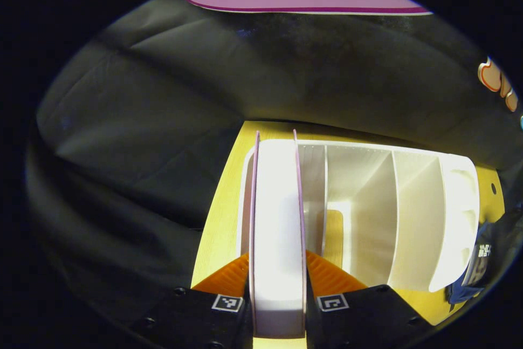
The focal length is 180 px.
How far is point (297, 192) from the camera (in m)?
0.135
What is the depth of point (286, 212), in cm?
12.6
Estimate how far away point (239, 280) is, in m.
0.088
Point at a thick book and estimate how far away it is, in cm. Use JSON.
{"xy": [278, 234], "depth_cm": 11.6}
